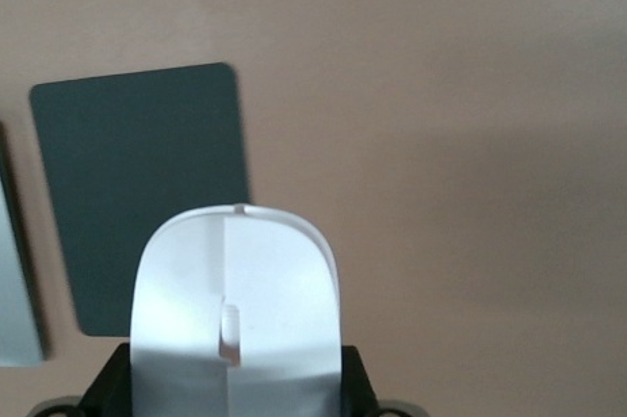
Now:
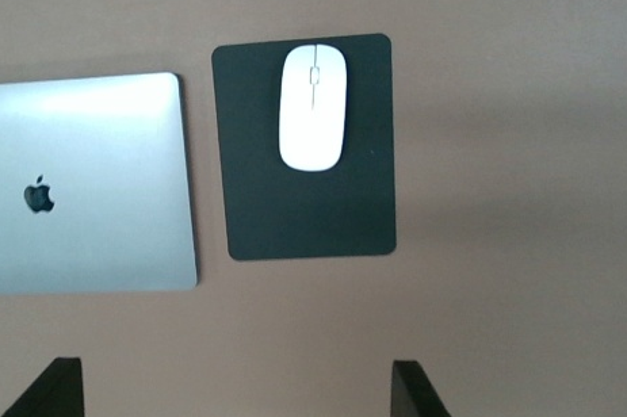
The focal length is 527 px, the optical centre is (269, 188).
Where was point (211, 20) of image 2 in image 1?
[22, 52]
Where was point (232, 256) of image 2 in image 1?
[81, 329]
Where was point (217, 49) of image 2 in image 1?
[34, 88]
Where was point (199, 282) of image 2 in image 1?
[48, 357]
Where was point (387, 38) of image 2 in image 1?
[230, 66]
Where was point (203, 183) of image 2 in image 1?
[38, 246]
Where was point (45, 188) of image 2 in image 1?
out of view
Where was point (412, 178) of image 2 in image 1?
hidden
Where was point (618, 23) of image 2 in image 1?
[548, 33]
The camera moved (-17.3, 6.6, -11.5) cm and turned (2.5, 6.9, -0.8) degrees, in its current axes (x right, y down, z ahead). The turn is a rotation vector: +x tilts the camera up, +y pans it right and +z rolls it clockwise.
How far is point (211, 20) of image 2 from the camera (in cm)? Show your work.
Match in image 1: (22, 52)
Lens distortion: small
With the camera's turn undone = (22, 52) rotated by (-2.5, -6.9, 0.8) degrees = (-55, 64)
Shift in x = -55 − 211 = -266 px
Pixels from centre = -55 − 269 = -324 px
Depth = (focal length × move right − pixels from centre × move ahead) / shift = (527 × (-17.3) − (-324) × (-11.5)) / (-266) = (-9117.1 − 3726) / (-266) = -12843.1 / (-266) = 48.3 cm
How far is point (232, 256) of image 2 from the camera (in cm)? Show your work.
Match in image 1: (81, 329)
Lens distortion: small
With the camera's turn undone = (81, 329) rotated by (-2.5, -6.9, 0.8) degrees = (0, 359)
Shift in x = 0 − 232 = -232 px
Pixels from centre = 0 − 269 = -269 px
Depth = (focal length × move right − pixels from centre × move ahead) / shift = (527 × (-17.3) − (-269) × (-11.5)) / (-232) = (-9117.1 − 3093.5) / (-232) = -12210.6 / (-232) = 52.6 cm
